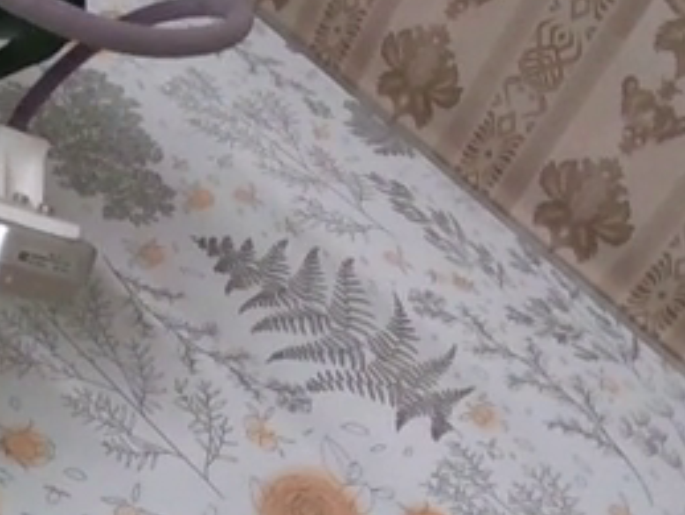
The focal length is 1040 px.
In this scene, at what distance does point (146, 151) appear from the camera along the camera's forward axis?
1.826 feet

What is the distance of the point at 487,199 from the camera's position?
2.253ft

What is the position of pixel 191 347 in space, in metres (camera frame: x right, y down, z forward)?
(-0.069, 0.041, 0.466)

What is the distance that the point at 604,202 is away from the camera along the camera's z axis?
0.646 m

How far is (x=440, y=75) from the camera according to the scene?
69.1cm

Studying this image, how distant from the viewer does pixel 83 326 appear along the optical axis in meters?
0.448

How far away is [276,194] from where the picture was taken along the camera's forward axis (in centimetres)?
57.4

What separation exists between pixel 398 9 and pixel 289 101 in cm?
10.6

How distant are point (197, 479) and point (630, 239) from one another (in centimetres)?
34.3

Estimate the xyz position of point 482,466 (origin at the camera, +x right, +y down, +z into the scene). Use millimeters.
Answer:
(65, 98, 484)

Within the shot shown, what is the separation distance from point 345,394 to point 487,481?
77mm

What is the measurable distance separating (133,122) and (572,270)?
28.5cm

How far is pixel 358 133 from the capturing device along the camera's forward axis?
2.152ft

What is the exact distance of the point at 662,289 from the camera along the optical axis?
640 mm

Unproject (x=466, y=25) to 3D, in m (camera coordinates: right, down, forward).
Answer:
(0.078, -0.147, 0.668)

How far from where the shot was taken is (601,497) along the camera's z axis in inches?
19.75

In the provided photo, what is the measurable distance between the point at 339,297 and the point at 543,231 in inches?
7.82
